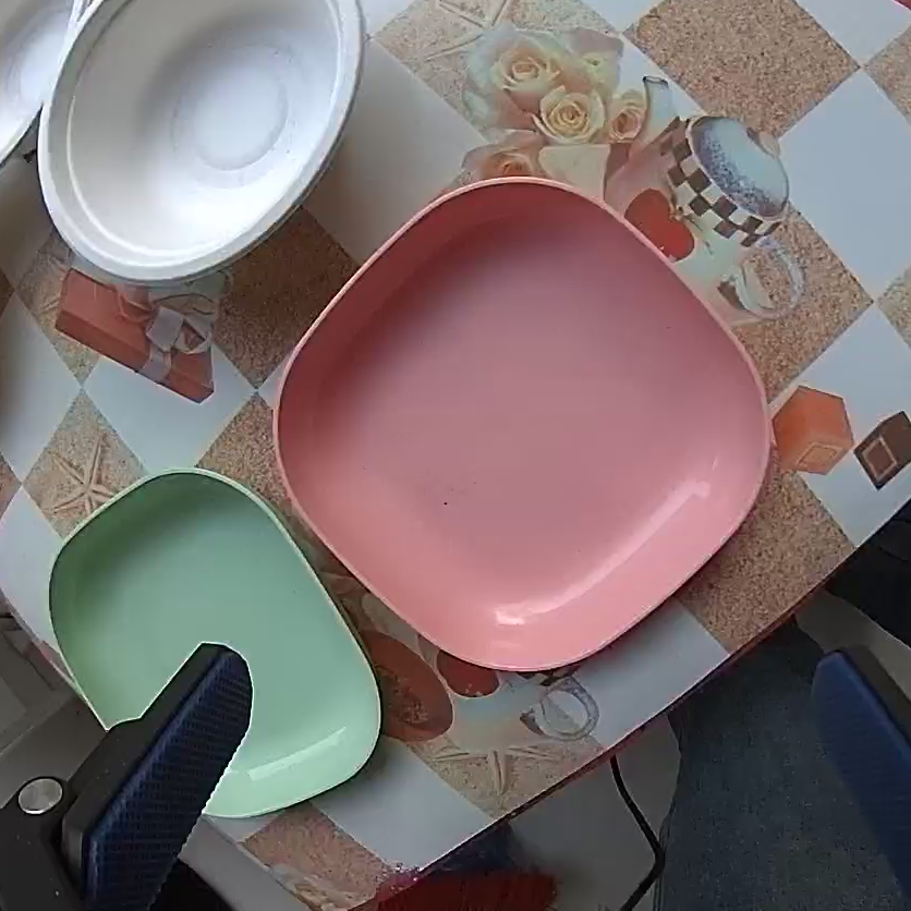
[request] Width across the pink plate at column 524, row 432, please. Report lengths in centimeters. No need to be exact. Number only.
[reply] 15
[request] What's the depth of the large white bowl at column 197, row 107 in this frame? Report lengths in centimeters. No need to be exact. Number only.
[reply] 22
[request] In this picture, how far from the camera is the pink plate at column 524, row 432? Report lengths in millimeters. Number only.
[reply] 239
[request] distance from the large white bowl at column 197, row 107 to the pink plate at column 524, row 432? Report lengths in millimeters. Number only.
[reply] 190
